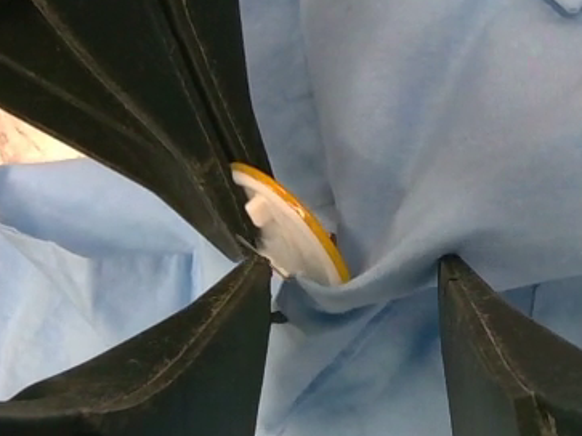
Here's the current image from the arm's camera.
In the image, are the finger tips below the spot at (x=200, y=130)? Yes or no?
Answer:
Yes.
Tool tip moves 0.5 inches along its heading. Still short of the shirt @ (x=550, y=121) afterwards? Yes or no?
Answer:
yes
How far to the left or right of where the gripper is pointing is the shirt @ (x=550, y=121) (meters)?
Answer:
My estimate is 0.048 meters to the right.
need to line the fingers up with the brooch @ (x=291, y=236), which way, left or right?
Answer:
The brooch @ (x=291, y=236)? left.
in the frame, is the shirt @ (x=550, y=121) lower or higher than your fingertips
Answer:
In the frame, the shirt @ (x=550, y=121) appears higher than the fingertips.
